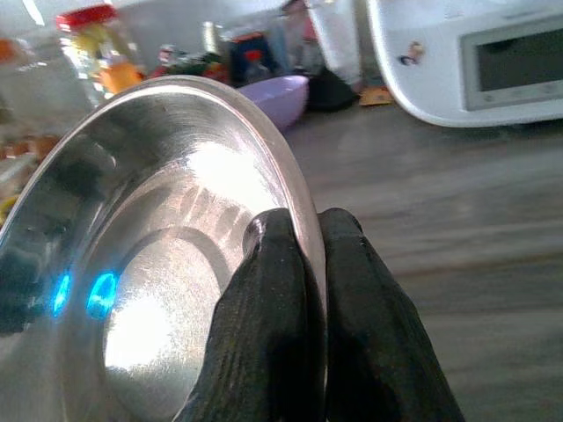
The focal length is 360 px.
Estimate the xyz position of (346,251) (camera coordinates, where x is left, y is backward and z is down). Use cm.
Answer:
(-1.3, -7.2, 0.9)

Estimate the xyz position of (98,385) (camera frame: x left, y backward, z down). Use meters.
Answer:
(0.075, -0.144, 0.073)

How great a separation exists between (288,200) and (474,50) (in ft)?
1.186

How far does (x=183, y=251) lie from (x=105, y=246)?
5.0cm

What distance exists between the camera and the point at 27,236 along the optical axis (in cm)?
15.6

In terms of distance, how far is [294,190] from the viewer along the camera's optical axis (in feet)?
0.271

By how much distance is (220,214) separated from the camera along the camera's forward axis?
0.136m

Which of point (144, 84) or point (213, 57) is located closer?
point (144, 84)

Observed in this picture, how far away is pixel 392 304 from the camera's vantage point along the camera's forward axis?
61 millimetres

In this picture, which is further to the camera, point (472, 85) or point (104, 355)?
point (472, 85)

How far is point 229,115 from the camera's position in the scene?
0.106m

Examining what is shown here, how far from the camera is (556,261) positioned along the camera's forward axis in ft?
0.683

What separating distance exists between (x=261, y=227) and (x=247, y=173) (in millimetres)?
48

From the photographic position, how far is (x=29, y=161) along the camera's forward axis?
603 millimetres

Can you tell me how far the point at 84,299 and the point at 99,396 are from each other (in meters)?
0.043

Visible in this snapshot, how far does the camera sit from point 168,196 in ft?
0.512

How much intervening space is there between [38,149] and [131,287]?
2.132 feet

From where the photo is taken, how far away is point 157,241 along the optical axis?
0.153 metres

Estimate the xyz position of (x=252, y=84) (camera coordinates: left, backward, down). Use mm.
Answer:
(48, -570, -196)

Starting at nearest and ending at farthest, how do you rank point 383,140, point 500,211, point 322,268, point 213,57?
point 322,268 → point 500,211 → point 383,140 → point 213,57

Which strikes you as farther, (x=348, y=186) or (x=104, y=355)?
(x=348, y=186)

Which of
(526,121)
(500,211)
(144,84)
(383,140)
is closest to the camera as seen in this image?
(144,84)

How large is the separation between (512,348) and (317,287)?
157 millimetres
